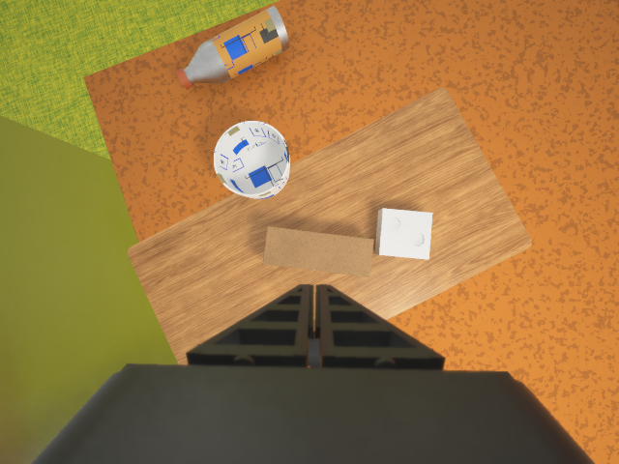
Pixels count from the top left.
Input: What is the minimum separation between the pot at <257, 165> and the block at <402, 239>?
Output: Around 16.9 centimeters.
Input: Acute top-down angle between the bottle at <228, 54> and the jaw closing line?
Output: Around 28 deg.
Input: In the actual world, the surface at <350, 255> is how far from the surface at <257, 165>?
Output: Around 23.4 centimeters.
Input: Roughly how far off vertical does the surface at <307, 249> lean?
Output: Around 90 deg.
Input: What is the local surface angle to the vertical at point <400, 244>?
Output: Around 90 deg.
